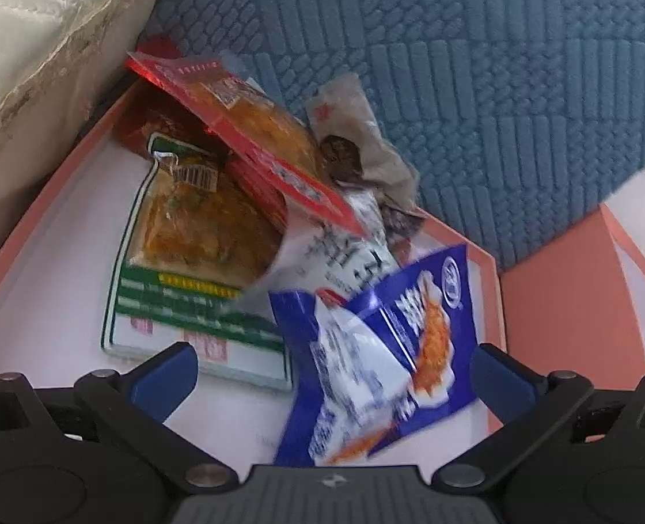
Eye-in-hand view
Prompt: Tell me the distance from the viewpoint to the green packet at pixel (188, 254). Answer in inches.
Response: 8.9

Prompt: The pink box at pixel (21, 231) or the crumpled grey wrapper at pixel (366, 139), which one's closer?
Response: pink box

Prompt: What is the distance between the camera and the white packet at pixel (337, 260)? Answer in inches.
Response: 8.6

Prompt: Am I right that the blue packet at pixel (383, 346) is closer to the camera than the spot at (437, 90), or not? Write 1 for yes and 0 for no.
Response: 1

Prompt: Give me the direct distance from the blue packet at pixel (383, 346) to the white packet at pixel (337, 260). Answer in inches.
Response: 2.2

